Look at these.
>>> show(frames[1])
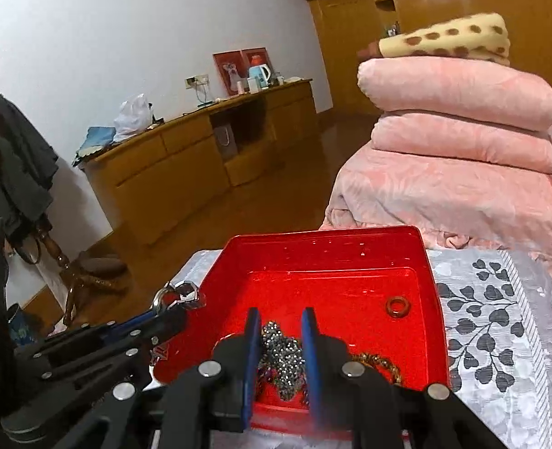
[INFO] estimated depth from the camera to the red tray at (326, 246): 13.9 inches
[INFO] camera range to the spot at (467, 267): 12.0 inches
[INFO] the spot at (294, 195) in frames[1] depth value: 69.0 inches
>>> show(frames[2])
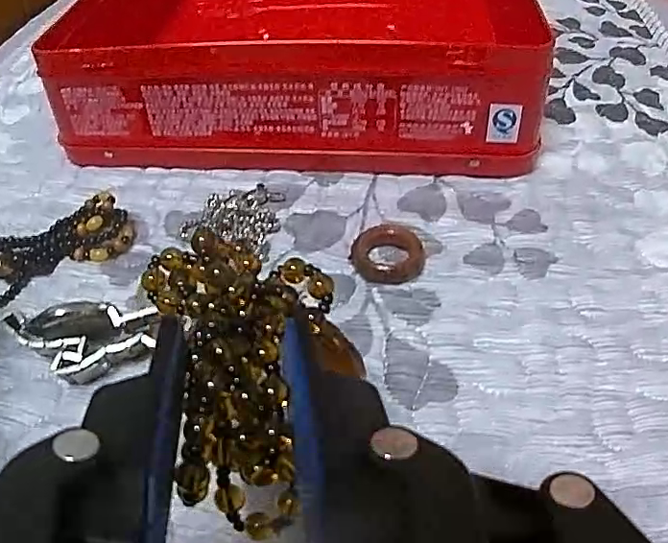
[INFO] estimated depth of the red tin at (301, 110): 9.9 inches
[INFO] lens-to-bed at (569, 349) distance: 8.1 inches
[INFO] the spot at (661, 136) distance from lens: 11.3 inches
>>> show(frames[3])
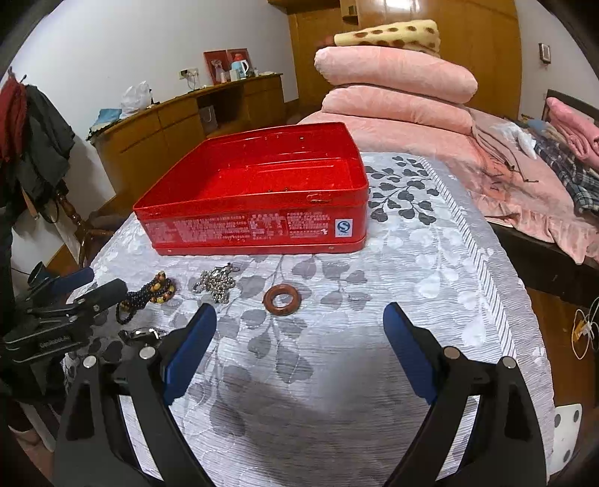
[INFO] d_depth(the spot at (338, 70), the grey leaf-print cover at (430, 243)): 19.1 inches
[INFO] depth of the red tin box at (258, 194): 7.0 inches
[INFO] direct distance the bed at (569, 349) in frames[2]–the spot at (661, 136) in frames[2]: 6.3 inches
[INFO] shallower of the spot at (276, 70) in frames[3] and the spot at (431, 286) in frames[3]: The spot at (431, 286) in frames[3]
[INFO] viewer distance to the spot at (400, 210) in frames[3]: 10.0 inches
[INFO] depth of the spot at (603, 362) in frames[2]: 7.9 inches
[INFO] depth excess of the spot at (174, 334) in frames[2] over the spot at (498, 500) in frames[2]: 1.2 inches
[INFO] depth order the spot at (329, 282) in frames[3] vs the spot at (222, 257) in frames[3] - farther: The spot at (222, 257) in frames[3]
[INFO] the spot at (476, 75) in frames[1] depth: 21.4 inches
